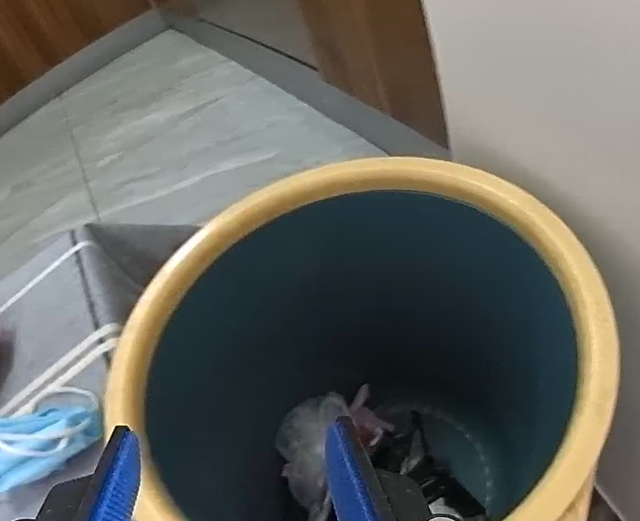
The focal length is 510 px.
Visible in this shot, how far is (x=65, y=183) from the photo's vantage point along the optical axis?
3.330 feet

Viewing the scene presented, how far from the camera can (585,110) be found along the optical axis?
21.6 centimetres

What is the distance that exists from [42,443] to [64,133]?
1.210 metres

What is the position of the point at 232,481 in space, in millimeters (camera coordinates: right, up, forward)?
(-58, -152, 321)

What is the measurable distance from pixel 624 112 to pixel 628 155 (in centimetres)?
2.1

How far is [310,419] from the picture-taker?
402mm

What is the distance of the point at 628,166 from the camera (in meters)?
0.208

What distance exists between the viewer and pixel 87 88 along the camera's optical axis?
1.421 metres

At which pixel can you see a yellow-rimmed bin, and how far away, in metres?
(398,172), 0.307 metres

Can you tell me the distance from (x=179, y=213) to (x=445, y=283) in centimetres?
56.9

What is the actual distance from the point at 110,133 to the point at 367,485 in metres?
1.194

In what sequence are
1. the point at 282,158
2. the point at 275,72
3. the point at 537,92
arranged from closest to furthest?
the point at 537,92 < the point at 282,158 < the point at 275,72

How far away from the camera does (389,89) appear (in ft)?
1.970

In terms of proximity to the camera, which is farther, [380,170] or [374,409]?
[374,409]

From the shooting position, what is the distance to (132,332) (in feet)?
0.895

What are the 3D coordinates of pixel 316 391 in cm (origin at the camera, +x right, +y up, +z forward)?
(-0.2, -11.2, 42.4)

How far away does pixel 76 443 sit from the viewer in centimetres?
25.2

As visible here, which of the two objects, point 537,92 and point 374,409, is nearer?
point 537,92
